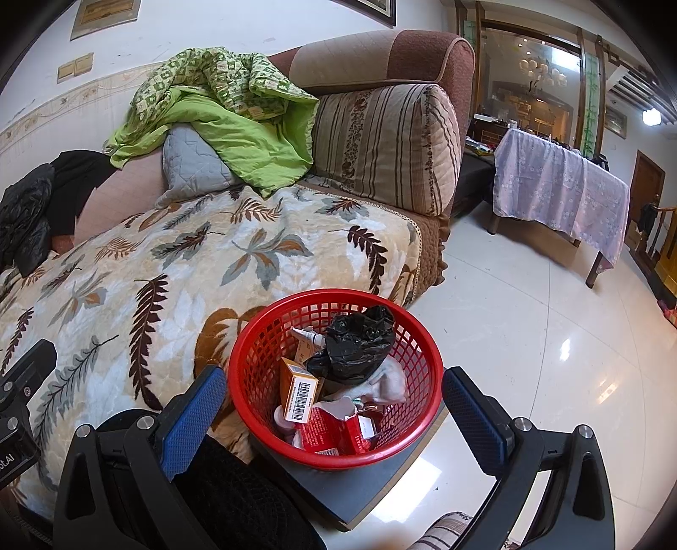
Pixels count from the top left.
<question>What's the straight distance from the surface at (216, 333) over to the dark flat board at (350, 490)? (in mm) Answer in a sentence.</question>
<answer>My estimate is 271 millimeters.</answer>
<question>The small dropper bottle at (306, 336) — depth? (in mm) Tell me briefly.</question>
<answer>298 millimeters from the camera.</answer>
<question>The small dropper bottle at (306, 336) and the basket at (271, 406): distance? (in mm) Tell me briefly.</question>
<answer>Close to 99 millimeters.</answer>
